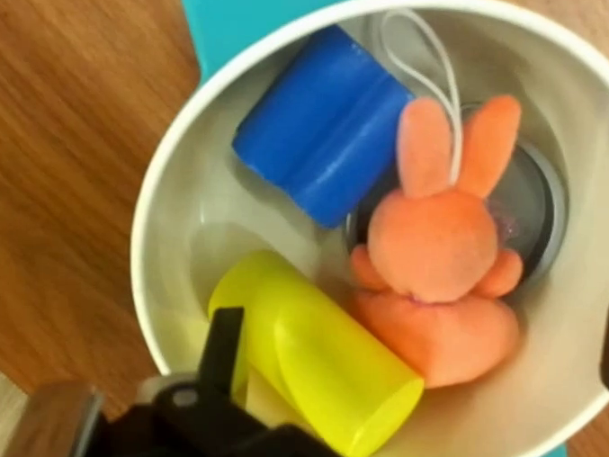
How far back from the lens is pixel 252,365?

Approximately 18.0 cm.

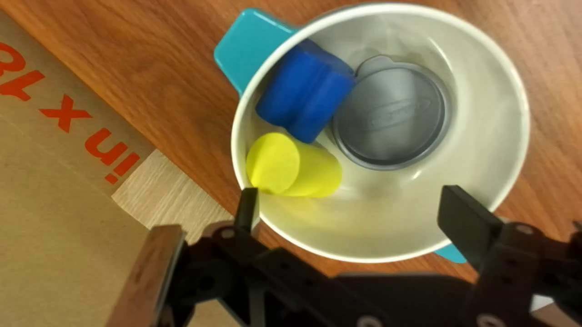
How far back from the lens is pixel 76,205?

Approximately 20.2 cm.

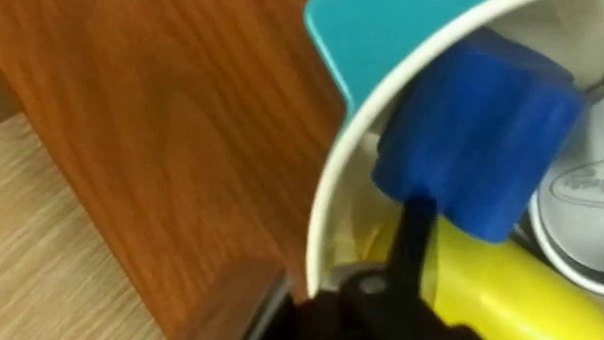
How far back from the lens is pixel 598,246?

Approximately 19.5 cm.

